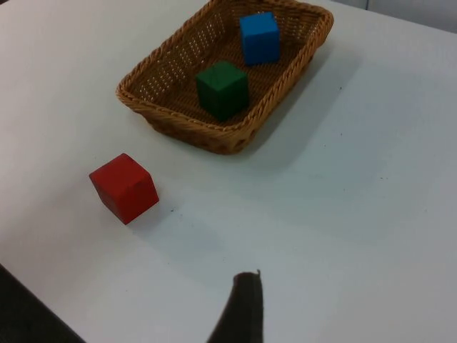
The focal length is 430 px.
the blue cube at [259, 28] width estimate (centimeters) = 5.3
straight-line distance the green cube at [223, 89] to the basket at [159, 89] (centimeters) = 11.1
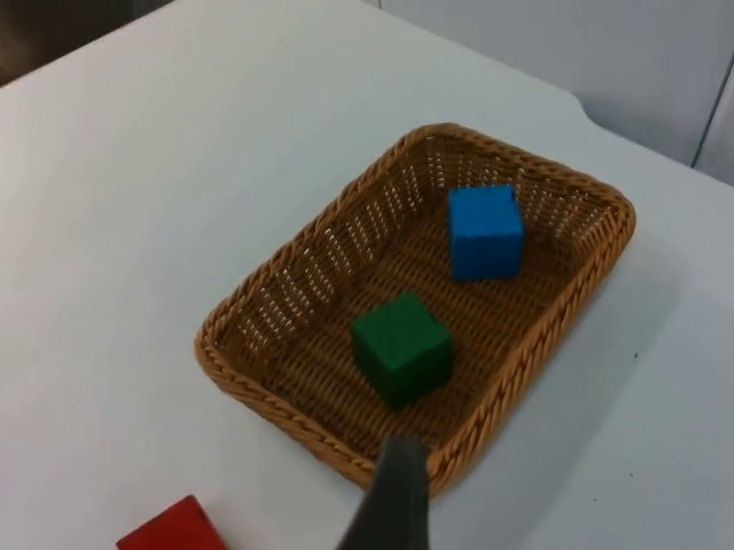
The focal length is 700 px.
straight-line distance the green cube at [401, 346] to the blue cube at [485, 222] (centimeters) = 12.4
